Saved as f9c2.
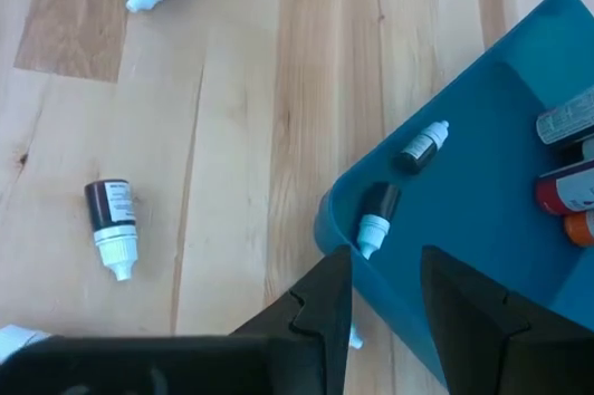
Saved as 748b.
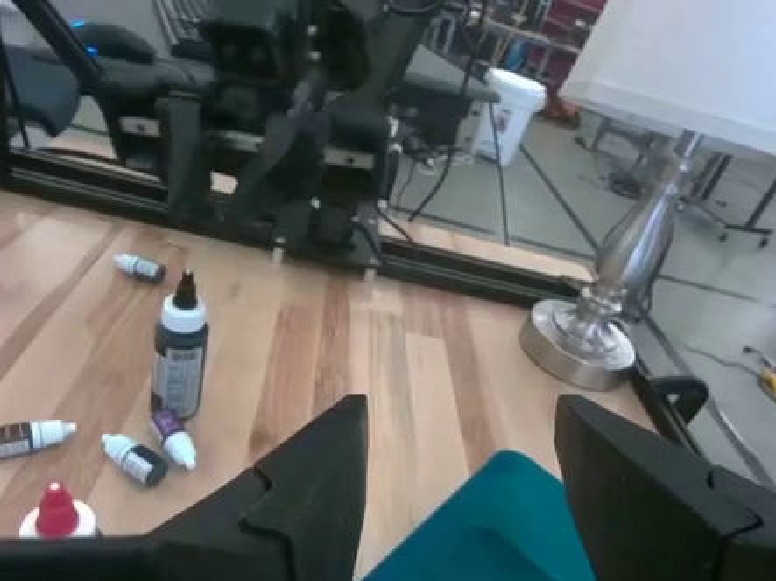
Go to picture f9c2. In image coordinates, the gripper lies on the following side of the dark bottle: left.
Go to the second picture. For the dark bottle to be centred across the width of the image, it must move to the right.
